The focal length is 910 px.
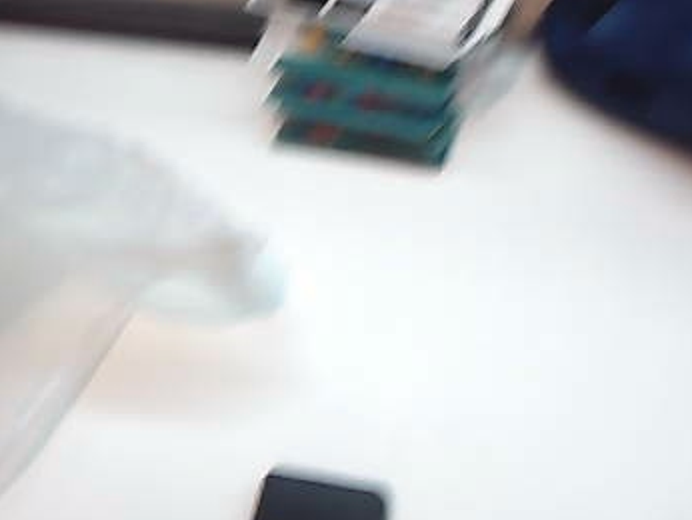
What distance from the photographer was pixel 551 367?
529 mm

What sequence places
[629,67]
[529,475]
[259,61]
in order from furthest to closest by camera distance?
[259,61]
[629,67]
[529,475]

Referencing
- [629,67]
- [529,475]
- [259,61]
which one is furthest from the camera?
[259,61]

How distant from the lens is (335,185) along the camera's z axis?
0.634 metres

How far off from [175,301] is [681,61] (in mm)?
357

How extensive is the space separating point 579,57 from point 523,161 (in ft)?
0.279

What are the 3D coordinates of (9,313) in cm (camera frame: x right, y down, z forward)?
(-22.2, 3.5, 59.8)

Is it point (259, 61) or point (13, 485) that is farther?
point (259, 61)

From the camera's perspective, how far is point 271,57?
0.724 metres

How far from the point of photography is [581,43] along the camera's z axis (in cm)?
63.5

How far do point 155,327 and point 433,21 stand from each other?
0.911 ft

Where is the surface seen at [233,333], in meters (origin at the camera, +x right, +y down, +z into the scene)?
(-0.071, 0.046, 0.569)

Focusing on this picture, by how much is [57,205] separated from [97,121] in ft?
0.658

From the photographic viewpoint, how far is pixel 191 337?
57.0 cm

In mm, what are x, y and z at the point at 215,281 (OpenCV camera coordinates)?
(-86, 14, 595)

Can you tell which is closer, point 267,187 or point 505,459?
point 505,459

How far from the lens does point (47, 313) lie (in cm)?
59.4

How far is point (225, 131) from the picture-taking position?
681 millimetres

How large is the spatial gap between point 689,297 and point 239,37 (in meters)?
0.408

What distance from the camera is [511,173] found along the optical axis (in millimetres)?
621

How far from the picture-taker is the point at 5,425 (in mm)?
547

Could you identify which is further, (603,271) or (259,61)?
(259,61)

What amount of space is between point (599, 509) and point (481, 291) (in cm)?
14.9
